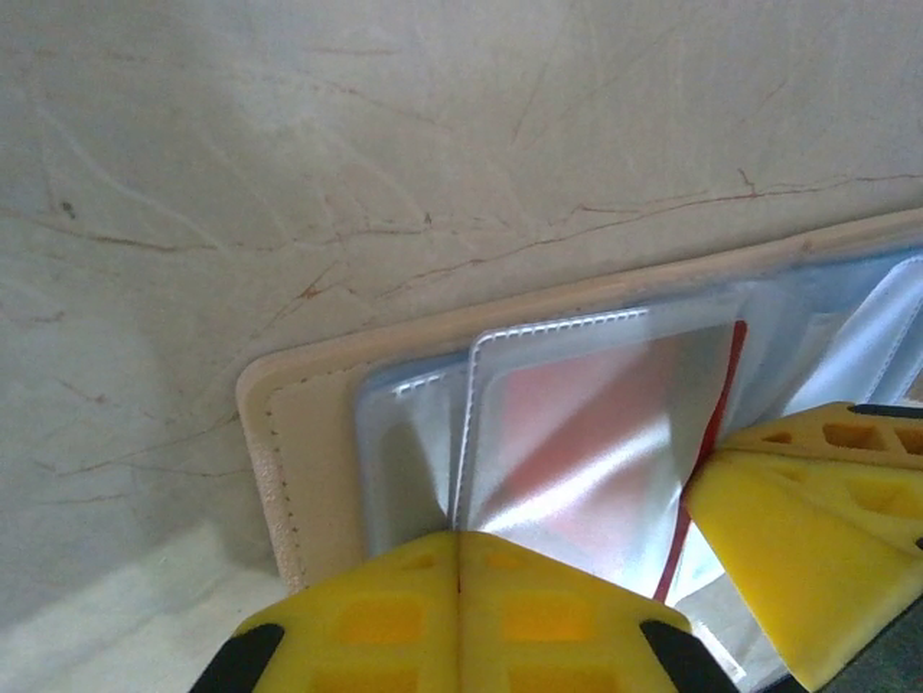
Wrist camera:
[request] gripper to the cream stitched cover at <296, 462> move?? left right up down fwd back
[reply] Left 2.3 cm; up 2.4 cm; back 0.5 cm
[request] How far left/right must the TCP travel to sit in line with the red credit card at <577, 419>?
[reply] Right 2.1 cm
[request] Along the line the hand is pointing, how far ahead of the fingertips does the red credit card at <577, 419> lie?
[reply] About 1.5 cm
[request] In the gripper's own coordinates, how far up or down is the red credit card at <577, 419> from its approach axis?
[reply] Up 1.8 cm
